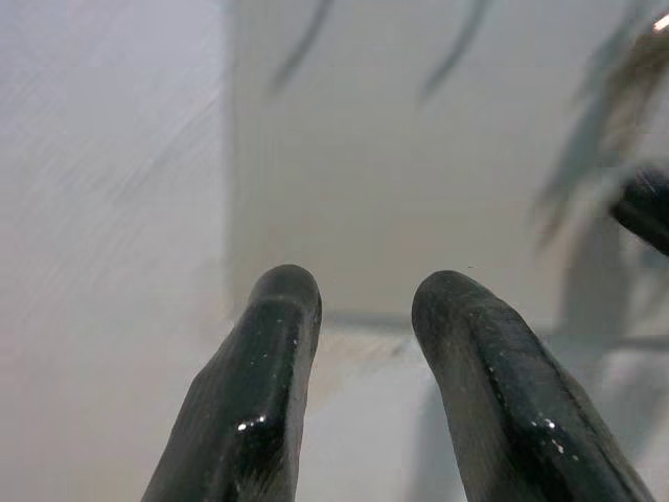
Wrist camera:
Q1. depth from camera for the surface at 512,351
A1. ~6.5 centimetres

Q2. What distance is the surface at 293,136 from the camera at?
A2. ~19.6 centimetres

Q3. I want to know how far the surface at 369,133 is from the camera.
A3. ~19.5 centimetres

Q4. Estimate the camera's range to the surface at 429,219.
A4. ~20.6 centimetres

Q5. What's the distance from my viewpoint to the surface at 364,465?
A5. ~25.3 centimetres

